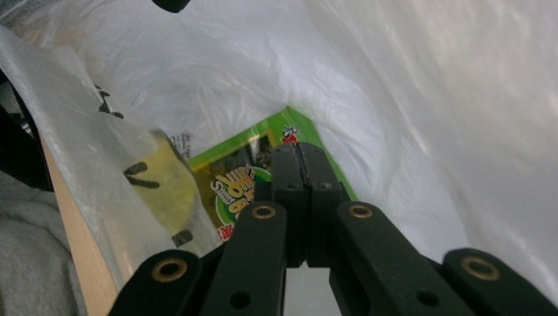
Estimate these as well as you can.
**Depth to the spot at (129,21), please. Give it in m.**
0.328 metres

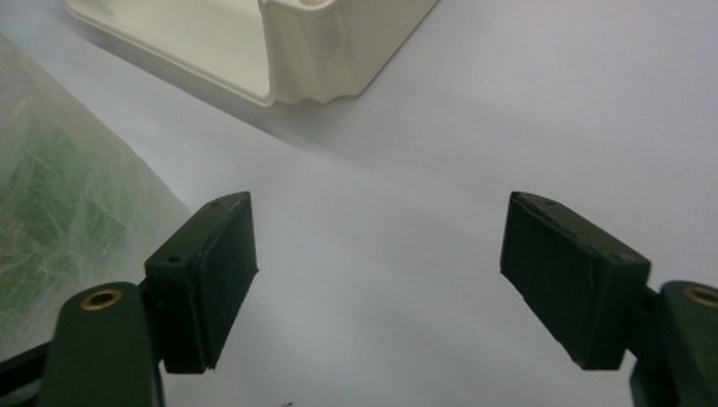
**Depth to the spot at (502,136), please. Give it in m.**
0.206 metres

